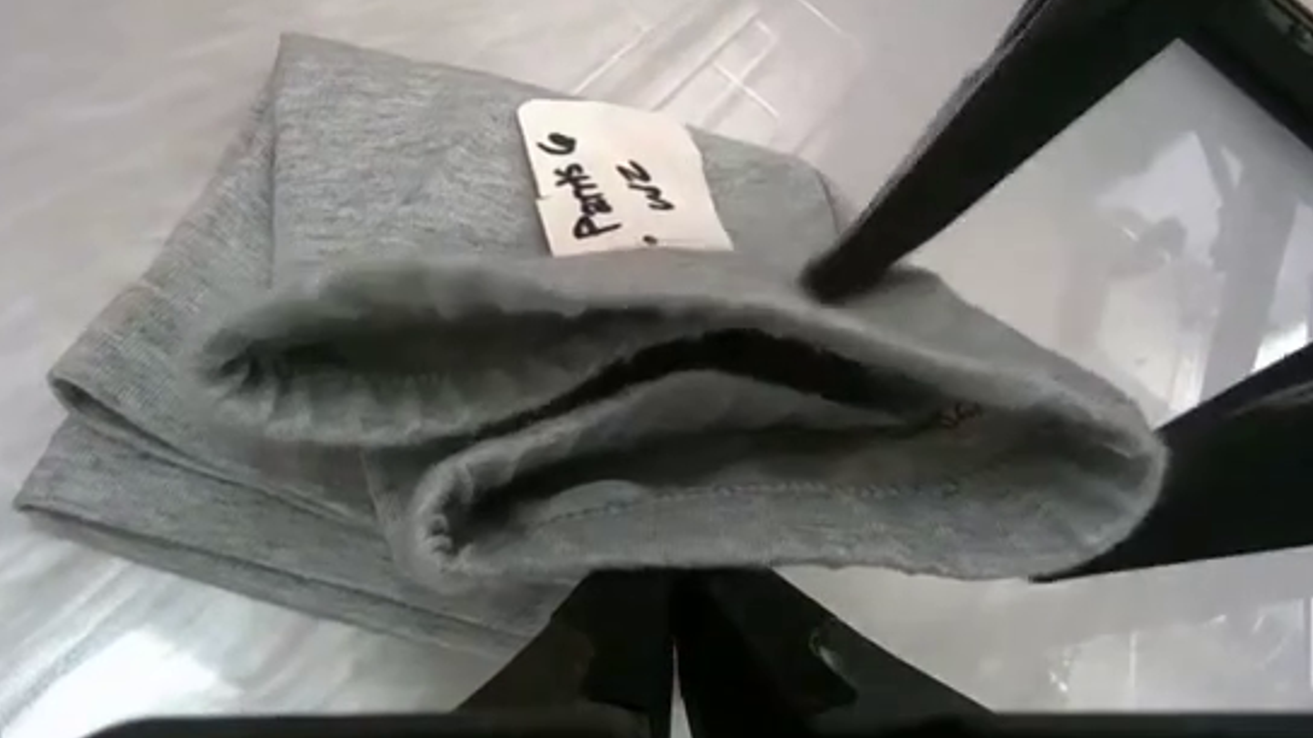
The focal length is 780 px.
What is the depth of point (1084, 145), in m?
0.276
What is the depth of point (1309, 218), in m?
0.318
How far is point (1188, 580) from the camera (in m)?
0.199
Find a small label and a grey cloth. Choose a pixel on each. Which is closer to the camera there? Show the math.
Small label: pixel (623, 194), depth ≈ 14.9 cm
Grey cloth: pixel (413, 418), depth ≈ 10.3 cm
Compare the depths: 10.3 < 14.9
Closer to the camera: grey cloth
